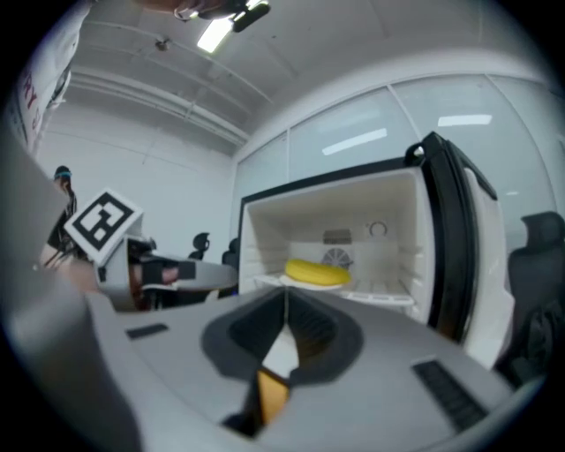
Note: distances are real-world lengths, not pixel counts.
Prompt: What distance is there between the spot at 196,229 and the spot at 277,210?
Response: 178cm.

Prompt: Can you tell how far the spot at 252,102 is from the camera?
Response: 192cm.

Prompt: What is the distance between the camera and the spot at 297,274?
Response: 28cm.

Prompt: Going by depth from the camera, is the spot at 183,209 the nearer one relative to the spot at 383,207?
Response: No.

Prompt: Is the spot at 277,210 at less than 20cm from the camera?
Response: No.

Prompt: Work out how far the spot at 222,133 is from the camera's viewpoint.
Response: 173cm.

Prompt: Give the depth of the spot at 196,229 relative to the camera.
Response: 165cm.

